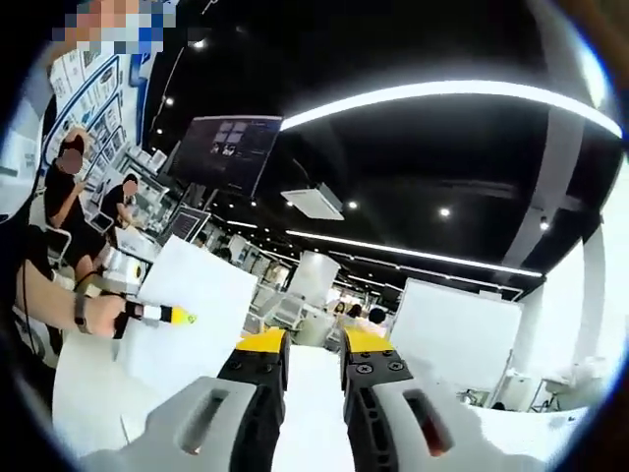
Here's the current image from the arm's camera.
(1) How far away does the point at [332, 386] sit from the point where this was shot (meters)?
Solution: 0.58
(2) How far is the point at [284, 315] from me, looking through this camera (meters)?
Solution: 3.40
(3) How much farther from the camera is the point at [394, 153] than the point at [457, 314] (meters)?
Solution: 1.30
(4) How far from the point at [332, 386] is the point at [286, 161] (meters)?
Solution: 3.31
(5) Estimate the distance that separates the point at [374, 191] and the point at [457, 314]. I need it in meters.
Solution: 2.45
